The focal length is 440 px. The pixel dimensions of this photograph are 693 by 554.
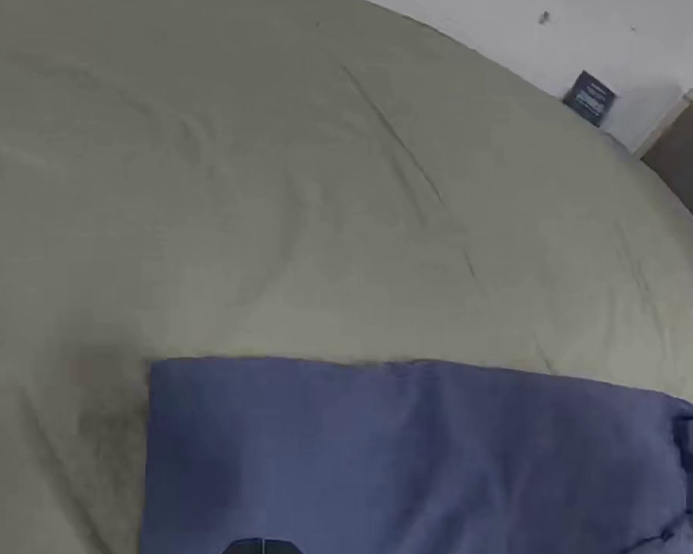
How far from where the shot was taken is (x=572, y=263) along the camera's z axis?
0.47 meters

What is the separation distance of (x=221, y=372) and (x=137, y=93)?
0.25 m

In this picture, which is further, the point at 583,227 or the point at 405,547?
the point at 583,227

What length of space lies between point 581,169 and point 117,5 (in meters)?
0.76

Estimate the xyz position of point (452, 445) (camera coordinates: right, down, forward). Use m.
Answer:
(0.064, 0.094, 0.237)

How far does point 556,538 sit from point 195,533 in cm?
23.4

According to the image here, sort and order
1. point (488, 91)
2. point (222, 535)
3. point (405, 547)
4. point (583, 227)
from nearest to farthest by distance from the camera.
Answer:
point (222, 535)
point (405, 547)
point (583, 227)
point (488, 91)

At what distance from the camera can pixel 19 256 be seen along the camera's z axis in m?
0.18

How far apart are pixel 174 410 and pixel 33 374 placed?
0.07 m

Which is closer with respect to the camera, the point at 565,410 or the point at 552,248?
the point at 565,410

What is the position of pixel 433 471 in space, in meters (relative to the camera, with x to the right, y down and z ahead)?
(0.051, 0.103, 0.220)

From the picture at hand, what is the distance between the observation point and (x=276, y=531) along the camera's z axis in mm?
164

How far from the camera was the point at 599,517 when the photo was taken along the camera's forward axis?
0.874ft

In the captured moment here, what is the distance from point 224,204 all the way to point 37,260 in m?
0.12

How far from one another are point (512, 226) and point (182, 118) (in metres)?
0.33

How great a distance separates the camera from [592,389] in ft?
1.13

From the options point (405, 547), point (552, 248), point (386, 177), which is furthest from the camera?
point (552, 248)

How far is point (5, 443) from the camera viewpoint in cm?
13.1

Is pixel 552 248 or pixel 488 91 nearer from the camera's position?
pixel 552 248

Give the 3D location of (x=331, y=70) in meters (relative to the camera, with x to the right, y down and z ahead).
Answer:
(-0.009, -0.240, 0.480)

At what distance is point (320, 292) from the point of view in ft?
0.85

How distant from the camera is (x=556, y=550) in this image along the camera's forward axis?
23.2cm

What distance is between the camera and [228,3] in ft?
1.72
